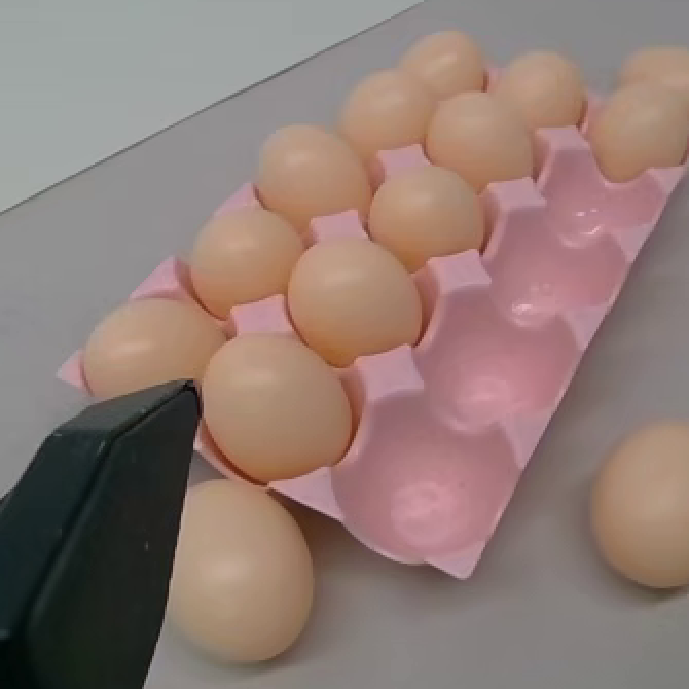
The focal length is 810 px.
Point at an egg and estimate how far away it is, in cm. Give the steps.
Position in the image: (667, 486)
Edge pixels: (665, 422), (665, 587)
Span in pixels = 587 - 422 = 165 px
Physical span: about 4.3 cm
Distance from the camera = focal length * physical span / span in pixels = 810 * 4.3 / 165 = 21.1 cm
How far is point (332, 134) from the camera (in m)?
0.29
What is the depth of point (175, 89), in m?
0.39
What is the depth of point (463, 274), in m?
0.25
